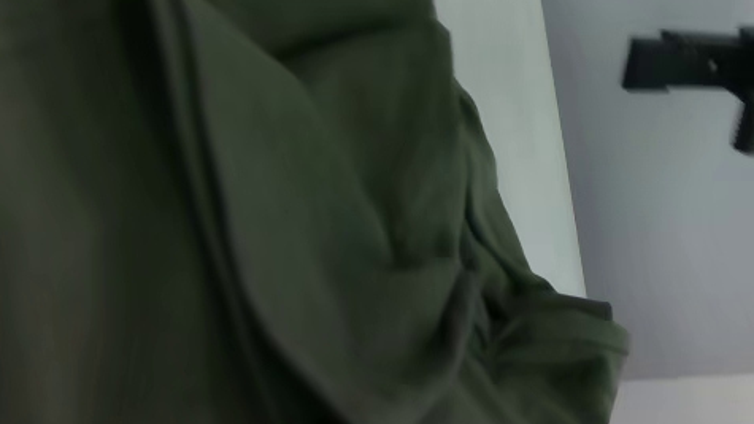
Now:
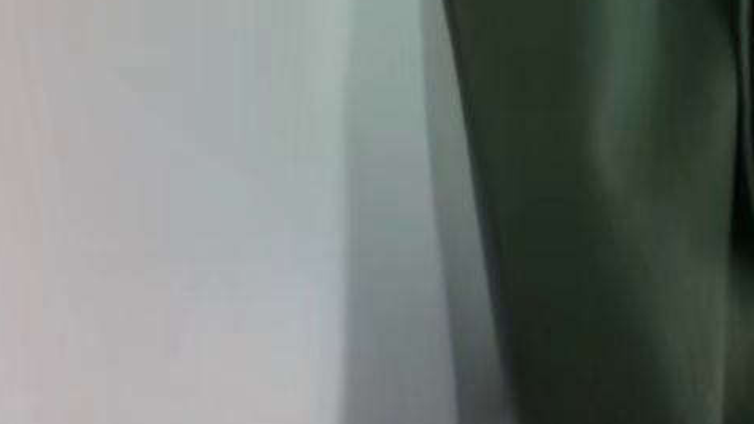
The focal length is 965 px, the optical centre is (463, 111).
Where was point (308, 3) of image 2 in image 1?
out of view
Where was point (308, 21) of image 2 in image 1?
out of view
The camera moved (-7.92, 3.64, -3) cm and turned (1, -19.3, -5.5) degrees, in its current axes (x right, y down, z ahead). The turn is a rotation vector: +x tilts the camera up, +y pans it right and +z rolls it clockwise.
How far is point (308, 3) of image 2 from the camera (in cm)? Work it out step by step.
Same point in image 1: out of view, so can't triangulate
Depth by eye ≈ 16.4 cm
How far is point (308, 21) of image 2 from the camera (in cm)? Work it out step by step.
Same point in image 1: out of view, so can't triangulate
Depth by eye ≈ 16.3 cm
